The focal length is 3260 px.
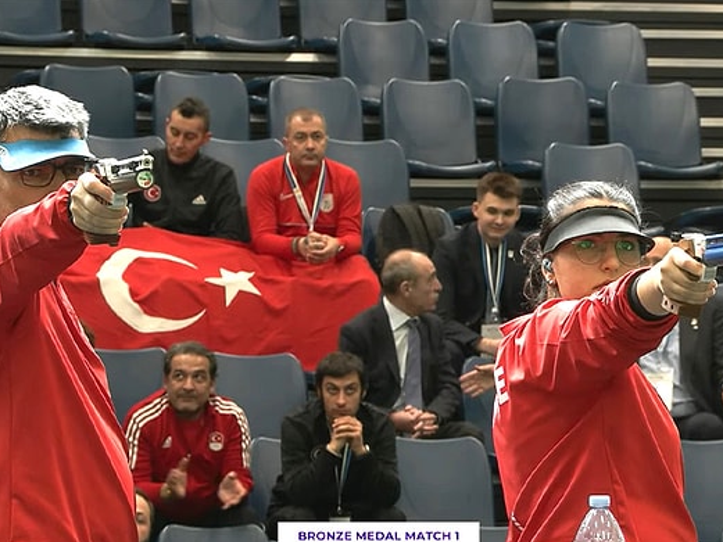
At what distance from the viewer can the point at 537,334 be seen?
651 cm

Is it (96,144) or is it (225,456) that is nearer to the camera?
(225,456)

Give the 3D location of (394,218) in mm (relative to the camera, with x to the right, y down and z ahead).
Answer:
(167, -264, 16298)

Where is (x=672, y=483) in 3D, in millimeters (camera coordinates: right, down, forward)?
(630, 430, 6597)

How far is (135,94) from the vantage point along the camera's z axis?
19.1 m

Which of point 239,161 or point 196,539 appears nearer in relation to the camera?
point 196,539

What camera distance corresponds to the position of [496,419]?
7045 millimetres

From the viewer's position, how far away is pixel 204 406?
13465 millimetres

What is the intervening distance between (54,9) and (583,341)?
46.1 feet

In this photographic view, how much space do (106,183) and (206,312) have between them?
33.4ft

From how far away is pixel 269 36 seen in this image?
20.6 metres

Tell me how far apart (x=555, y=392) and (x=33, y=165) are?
113 centimetres

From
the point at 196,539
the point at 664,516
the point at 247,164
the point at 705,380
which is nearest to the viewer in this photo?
the point at 664,516

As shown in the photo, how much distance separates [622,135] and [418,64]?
4.52 feet

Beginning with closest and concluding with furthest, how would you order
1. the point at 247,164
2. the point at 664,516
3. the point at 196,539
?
the point at 664,516
the point at 196,539
the point at 247,164

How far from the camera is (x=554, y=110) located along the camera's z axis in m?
19.5

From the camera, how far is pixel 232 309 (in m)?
15.5

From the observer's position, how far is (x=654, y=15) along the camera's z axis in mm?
22183

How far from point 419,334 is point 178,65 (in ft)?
19.1

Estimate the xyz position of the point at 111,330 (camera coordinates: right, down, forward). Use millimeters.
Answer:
(-1161, 277, 15127)

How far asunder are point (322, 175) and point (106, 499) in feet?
34.2

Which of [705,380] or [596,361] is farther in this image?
[705,380]

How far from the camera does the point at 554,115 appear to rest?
1951 cm
